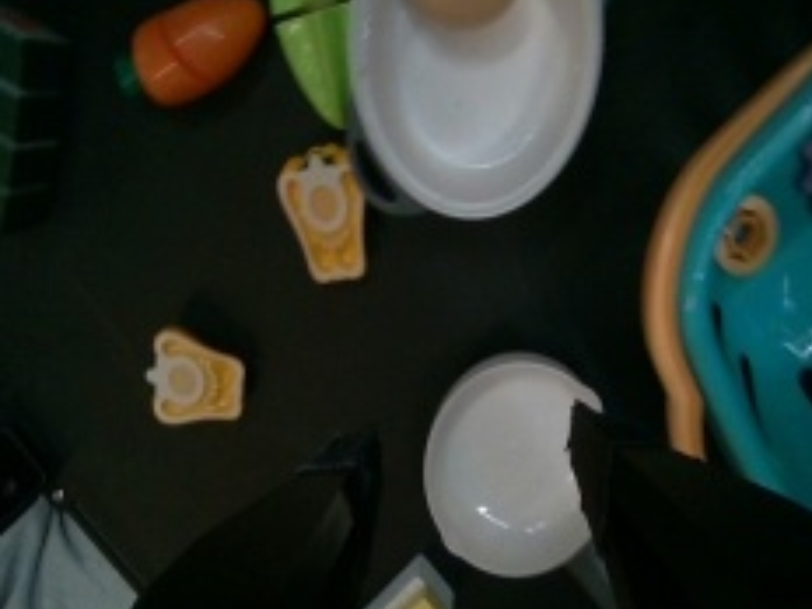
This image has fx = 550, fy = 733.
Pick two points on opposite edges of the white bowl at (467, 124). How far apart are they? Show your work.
Physical size ≈ 11.6 cm
Edges: (351, 73), (596, 73)
Apparent size = 596 − 351 = 245 px
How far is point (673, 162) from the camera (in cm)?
31.5
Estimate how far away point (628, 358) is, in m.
0.346
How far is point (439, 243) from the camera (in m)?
0.336
